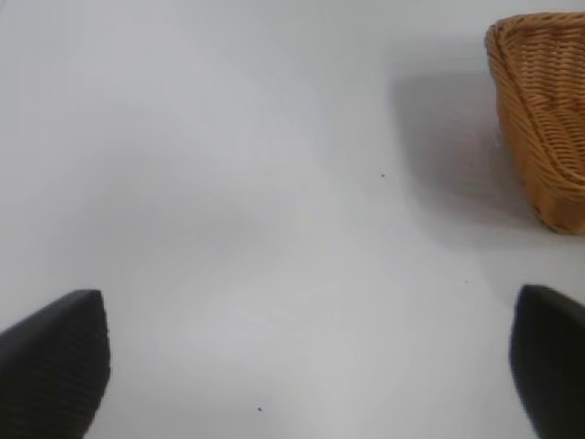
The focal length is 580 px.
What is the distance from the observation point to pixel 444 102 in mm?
541

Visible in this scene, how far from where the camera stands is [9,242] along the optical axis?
1.452ft

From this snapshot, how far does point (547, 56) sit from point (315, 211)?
24.4 cm

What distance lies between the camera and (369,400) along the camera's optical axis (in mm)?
361

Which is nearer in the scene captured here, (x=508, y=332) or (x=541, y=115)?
(x=508, y=332)

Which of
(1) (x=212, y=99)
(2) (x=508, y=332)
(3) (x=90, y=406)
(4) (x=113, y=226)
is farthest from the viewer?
(1) (x=212, y=99)

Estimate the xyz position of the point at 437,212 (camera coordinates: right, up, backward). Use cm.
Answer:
(11.4, 0.5, -45.5)

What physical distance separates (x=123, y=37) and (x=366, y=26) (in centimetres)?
25.3

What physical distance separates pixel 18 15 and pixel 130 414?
0.471m

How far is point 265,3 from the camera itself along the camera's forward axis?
64.4cm

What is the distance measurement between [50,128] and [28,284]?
0.543 ft

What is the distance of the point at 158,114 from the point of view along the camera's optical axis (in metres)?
0.531

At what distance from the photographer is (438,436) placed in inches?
13.67

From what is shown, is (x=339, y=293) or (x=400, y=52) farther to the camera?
(x=400, y=52)

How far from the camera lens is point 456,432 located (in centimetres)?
34.8

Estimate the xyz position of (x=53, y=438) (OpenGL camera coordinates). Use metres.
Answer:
(-0.041, -0.038, -0.104)

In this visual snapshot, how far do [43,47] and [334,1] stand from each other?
30.9 centimetres

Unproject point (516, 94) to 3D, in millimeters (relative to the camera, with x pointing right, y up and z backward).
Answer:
(165, 92, -421)

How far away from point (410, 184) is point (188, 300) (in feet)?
0.659

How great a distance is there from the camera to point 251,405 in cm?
36.0

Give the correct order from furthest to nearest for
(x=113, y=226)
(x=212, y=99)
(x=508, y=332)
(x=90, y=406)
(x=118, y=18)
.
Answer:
(x=118, y=18) > (x=212, y=99) > (x=113, y=226) > (x=508, y=332) > (x=90, y=406)

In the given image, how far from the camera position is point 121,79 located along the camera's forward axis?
1.846 feet

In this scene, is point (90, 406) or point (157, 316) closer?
point (90, 406)
